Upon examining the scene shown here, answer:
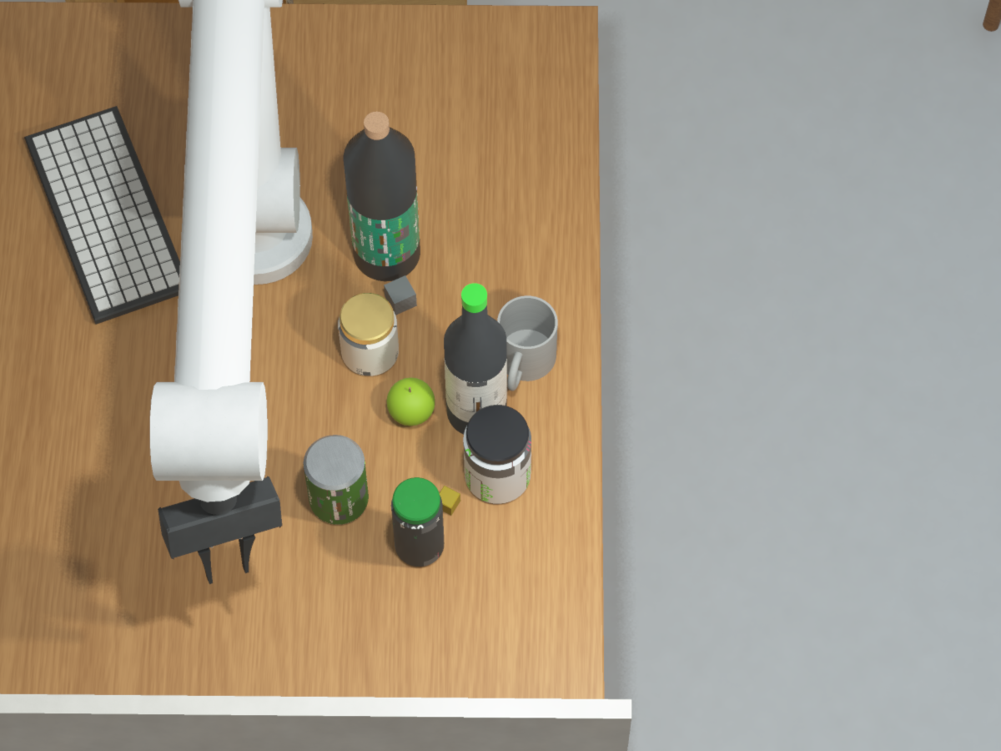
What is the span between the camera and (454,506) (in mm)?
3186

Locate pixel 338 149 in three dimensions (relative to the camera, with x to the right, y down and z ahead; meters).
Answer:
(-0.216, -0.301, 3.440)

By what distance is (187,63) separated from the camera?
3503 mm

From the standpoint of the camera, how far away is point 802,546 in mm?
4026

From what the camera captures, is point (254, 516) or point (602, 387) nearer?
point (254, 516)

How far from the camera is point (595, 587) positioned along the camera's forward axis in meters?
3.15

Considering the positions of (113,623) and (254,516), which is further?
(113,623)

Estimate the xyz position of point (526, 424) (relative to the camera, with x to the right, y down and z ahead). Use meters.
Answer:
(0.032, 0.059, 3.117)

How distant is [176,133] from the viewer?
11.326ft

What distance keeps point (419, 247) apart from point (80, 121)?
498 mm

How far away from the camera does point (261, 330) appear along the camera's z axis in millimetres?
3315

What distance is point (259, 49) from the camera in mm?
2970

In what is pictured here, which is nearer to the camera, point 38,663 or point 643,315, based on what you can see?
point 38,663

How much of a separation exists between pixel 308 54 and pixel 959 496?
4.241 ft

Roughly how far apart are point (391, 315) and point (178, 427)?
505mm

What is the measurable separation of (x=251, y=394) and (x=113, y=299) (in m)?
0.58

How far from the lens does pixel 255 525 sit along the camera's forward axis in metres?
2.93

